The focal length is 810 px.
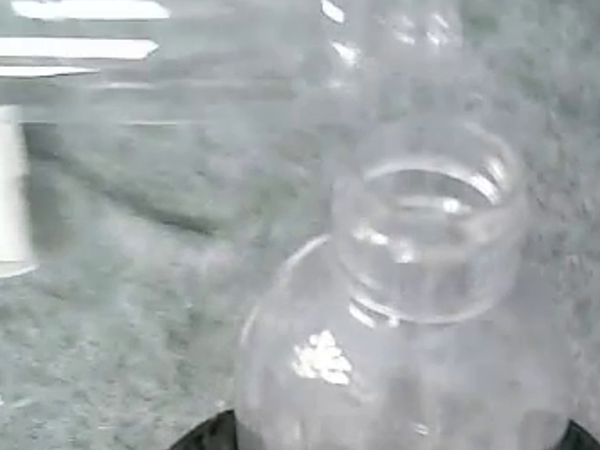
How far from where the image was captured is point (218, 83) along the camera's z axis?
0.220m

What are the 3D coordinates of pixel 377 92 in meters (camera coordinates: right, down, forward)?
(0.020, -0.034, 0.214)

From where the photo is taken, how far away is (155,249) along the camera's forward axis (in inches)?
9.16

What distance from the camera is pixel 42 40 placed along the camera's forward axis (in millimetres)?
224

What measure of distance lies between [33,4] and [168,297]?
0.081m

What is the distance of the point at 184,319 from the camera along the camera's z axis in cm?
23.7

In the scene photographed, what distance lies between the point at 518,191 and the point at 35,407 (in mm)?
154

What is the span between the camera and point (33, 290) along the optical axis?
0.241m

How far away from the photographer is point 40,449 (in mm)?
254

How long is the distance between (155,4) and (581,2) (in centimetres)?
10.6

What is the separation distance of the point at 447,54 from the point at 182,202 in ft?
0.265

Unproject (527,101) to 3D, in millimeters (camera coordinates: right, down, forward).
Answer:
(58, -32, 208)

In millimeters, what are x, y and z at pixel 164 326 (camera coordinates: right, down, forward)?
(-38, 29, 238)

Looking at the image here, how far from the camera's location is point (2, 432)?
0.832 feet

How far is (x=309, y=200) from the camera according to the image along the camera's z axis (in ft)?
0.731

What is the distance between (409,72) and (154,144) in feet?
0.230

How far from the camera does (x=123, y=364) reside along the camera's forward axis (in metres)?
0.243

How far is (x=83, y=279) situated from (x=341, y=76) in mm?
92
